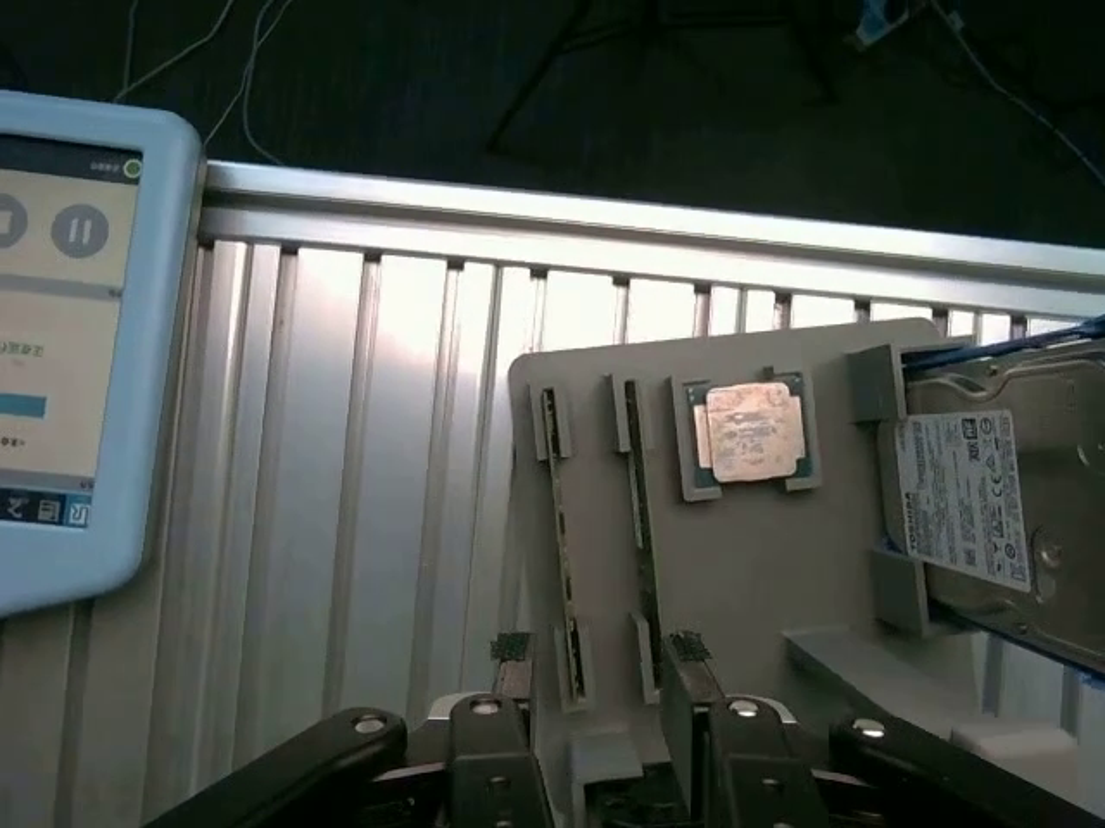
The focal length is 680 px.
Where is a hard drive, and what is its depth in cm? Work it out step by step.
Position in the image: (976, 499)
Edges: (992, 359), (992, 630)
Span in the image = 630 - 359 = 271 px
True span ≈ 9.9 cm
Distance = focal length × true span / span in the image = 680 × 9.9 / 271 = 24.8 cm
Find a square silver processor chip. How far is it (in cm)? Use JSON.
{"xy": [748, 433], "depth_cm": 30.7}
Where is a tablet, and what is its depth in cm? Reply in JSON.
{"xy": [68, 345], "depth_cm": 28.8}
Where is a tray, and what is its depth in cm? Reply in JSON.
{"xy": [758, 570], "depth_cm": 31.8}
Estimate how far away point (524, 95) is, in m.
1.094
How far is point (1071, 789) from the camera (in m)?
0.182
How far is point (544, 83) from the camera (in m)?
1.171
